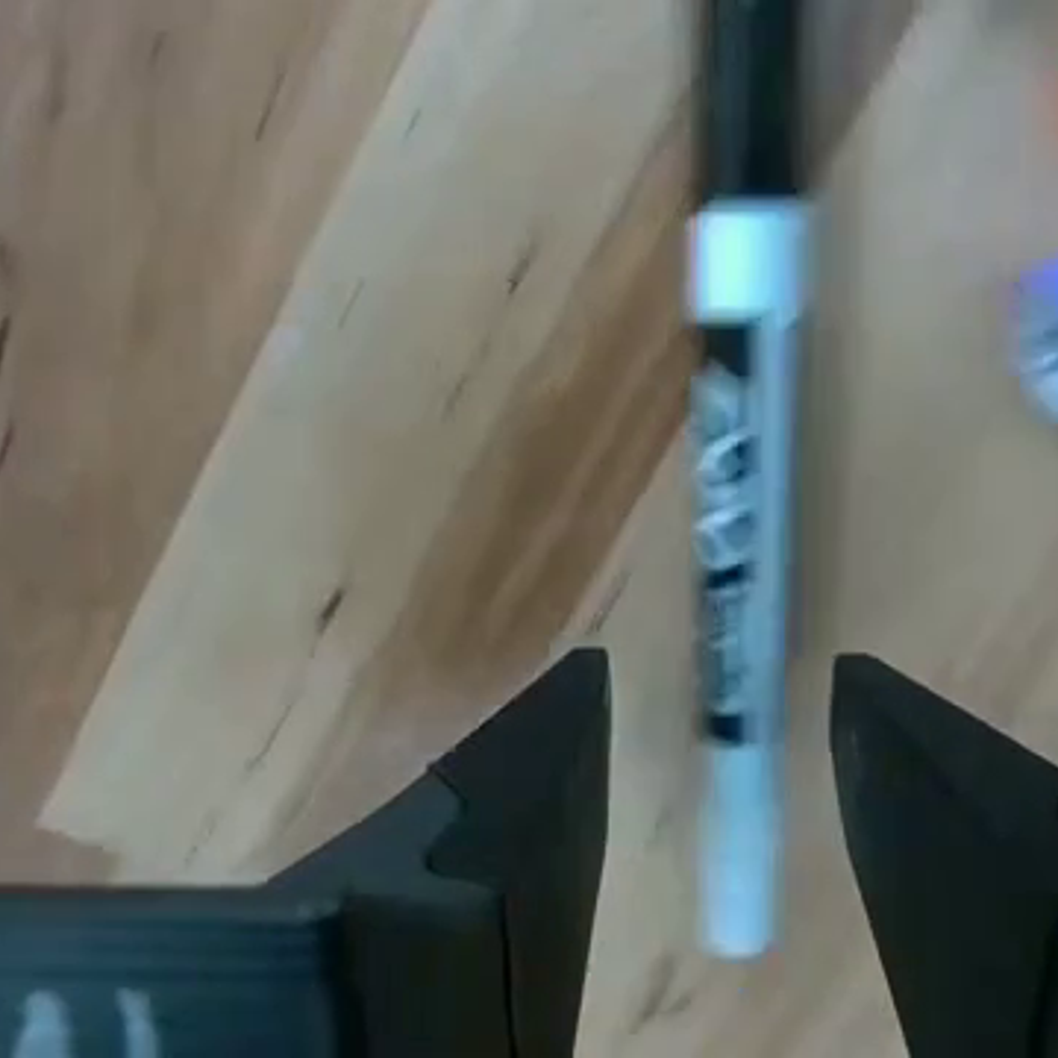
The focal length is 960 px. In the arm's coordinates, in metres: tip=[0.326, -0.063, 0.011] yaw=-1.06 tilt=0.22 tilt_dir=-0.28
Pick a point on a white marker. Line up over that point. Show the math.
White marker: pixel (730, 636)
Where the gripper would land: (735, 699)
Error right in the image ≈ -0.001 m
Error up in the image ≈ 0.007 m
Image right, in the arm's axes = (cos(yaw), sin(yaw)) = (cos(-1.06), sin(-1.06)) = (0.489, -0.872)
Image up, in the arm's axes = (-sin(yaw), cos(yaw)) = (0.872, 0.489)
Move = error right * image right + error up * image up = -0.001 * (0.489, -0.872) + 0.007 * (0.872, 0.489) = (0.006, 0.004) m
New position = tip + move = (0.326, -0.063) + (0.006, 0.004) = (0.332, -0.059) m
Distance to move = sqrt(0.006^2 + 0.004^2) = 0.007 m
Lined up before moving (within 0.02 m)? 0.007 < 0.02, so yes
